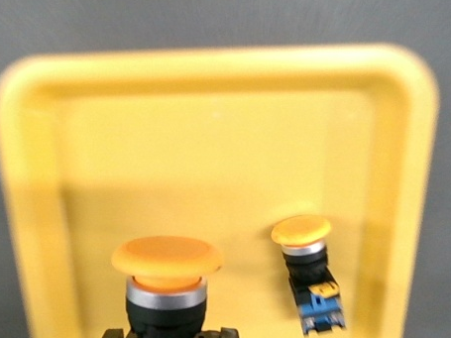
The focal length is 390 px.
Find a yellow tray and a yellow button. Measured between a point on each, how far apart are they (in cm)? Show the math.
Yellow tray: at (208, 145), depth ~ 26.2 cm
Yellow button: at (298, 231), depth ~ 24.5 cm
Gap across the image ~ 8.1 cm
Depth gap = 26.2 - 24.5 = 1.7 cm
Distance = sqrt(gap across the image**2 + depth gap**2) = sqrt(8.1**2 + 1.7**2) = 8.3 cm
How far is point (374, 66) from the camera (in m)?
0.218
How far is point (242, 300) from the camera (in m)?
0.295
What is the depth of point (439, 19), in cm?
23.1
